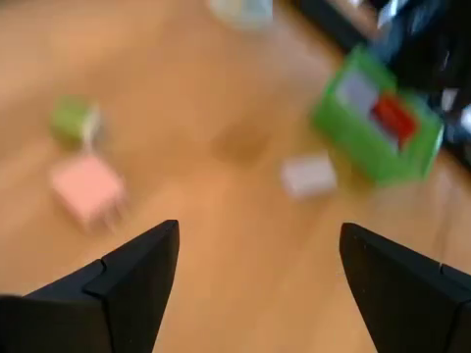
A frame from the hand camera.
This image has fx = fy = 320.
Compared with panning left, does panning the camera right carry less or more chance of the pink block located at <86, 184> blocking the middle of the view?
Less
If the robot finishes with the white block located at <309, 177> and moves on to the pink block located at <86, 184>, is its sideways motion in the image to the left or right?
Left
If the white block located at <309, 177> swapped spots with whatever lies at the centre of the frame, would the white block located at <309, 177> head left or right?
Left
